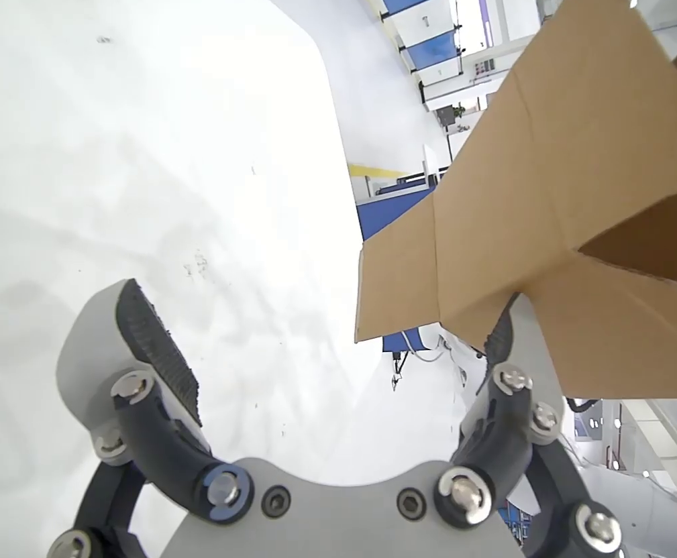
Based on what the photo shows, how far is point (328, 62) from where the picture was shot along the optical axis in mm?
2460

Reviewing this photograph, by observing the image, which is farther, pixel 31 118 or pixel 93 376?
pixel 31 118

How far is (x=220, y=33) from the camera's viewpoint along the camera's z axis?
31.5cm

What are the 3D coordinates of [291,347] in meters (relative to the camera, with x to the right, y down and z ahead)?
(-0.053, 0.078, 0.363)

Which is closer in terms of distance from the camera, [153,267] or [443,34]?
[153,267]

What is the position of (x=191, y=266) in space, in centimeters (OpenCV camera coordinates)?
(-11.6, -1.0, 25.1)

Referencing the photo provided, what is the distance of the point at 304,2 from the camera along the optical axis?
2203 millimetres

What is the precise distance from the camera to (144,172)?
0.22 meters

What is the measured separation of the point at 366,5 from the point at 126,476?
5.00 metres

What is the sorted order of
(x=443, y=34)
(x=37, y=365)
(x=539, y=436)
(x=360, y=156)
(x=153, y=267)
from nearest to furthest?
(x=539, y=436) → (x=37, y=365) → (x=153, y=267) → (x=360, y=156) → (x=443, y=34)

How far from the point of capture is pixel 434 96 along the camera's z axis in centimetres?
624.5

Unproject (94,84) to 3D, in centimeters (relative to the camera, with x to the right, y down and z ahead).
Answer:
(-15.5, -12.4, 19.6)

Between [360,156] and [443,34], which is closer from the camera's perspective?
[360,156]

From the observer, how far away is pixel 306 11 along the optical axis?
2202 mm

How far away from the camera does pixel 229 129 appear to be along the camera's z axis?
313 mm

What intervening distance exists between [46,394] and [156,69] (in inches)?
9.33

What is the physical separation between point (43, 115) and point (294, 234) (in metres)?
0.26

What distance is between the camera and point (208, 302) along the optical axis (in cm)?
26.3

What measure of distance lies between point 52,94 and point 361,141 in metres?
3.06

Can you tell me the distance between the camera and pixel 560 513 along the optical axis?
0.211 ft

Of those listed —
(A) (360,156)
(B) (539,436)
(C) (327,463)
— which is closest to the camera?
(B) (539,436)

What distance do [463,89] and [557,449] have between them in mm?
7412

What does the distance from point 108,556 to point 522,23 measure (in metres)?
7.85
